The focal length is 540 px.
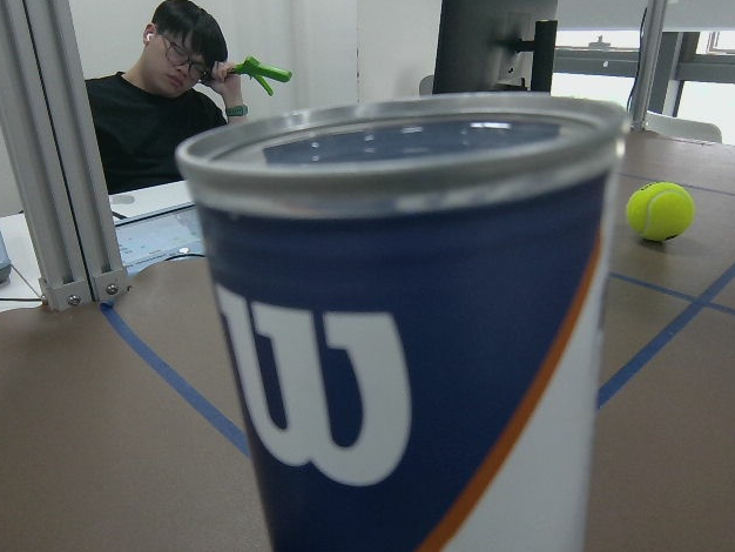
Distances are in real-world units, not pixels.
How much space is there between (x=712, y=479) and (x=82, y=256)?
1.598ft

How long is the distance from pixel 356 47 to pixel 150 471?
7.033 ft

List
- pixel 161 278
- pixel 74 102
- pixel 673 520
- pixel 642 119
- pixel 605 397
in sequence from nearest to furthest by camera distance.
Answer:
pixel 673 520
pixel 605 397
pixel 74 102
pixel 161 278
pixel 642 119

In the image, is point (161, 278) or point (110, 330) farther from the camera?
point (161, 278)

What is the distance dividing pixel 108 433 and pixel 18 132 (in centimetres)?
24.3

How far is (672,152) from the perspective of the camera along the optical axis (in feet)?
3.414

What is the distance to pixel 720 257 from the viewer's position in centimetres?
58.5

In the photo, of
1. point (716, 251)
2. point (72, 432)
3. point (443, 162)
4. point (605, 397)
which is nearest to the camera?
point (443, 162)

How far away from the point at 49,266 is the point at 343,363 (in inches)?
16.21

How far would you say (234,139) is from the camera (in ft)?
0.706

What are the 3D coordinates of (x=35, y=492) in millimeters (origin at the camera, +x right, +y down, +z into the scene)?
(-181, 118, 294)

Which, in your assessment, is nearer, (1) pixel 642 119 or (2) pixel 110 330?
(2) pixel 110 330

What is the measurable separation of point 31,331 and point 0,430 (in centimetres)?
12.5

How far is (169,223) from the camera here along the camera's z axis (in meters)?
0.898

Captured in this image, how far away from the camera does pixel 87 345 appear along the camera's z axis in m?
0.427

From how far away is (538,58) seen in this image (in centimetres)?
105.4

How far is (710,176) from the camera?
88.2 centimetres

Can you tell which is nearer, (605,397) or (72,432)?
(72,432)

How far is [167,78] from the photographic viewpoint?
4.359 ft

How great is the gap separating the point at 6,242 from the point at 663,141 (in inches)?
49.50

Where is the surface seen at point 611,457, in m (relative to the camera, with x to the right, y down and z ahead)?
(0.142, 0.106, 0.318)

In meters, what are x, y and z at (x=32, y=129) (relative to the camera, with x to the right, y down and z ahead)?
(-0.257, -0.112, 0.416)

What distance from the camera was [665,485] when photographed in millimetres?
299
